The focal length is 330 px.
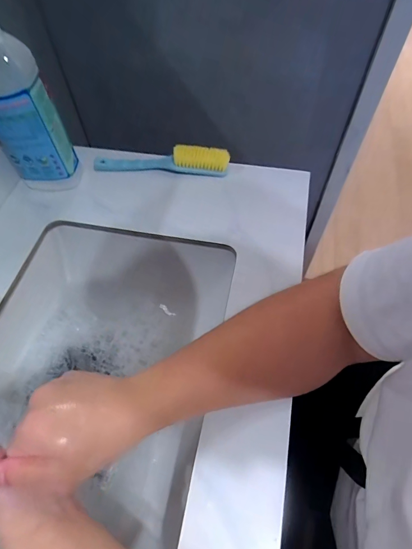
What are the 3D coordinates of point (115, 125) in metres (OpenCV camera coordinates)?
(-0.207, -0.338, 0.769)

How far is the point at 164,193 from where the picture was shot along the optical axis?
53.2 cm

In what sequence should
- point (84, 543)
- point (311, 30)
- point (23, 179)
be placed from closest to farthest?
point (84, 543), point (23, 179), point (311, 30)

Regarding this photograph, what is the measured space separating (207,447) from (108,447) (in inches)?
4.32

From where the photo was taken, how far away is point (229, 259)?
479mm

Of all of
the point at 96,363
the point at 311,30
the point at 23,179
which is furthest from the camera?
the point at 311,30

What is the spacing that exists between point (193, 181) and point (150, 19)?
29.3 centimetres

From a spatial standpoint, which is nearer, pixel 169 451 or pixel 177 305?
pixel 169 451

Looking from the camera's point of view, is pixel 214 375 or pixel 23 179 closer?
pixel 214 375

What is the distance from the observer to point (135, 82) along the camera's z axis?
0.681 m

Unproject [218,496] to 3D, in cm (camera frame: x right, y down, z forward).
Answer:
(1.2, 21.6, 30.3)

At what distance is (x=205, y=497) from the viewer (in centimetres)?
30.2

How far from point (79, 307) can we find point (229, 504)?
36.4 centimetres

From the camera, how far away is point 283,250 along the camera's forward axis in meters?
0.472

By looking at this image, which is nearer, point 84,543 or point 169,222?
point 84,543

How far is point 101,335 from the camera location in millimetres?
500

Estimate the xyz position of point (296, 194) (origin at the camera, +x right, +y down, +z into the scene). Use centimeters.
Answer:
(14.5, -12.7, 54.2)

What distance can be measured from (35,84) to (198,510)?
0.529m

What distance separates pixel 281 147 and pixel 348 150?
175 millimetres

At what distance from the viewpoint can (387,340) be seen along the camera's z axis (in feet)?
0.959

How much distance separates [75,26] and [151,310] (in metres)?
0.519

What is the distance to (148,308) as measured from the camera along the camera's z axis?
1.714ft

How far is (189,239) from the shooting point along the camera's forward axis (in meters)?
0.490
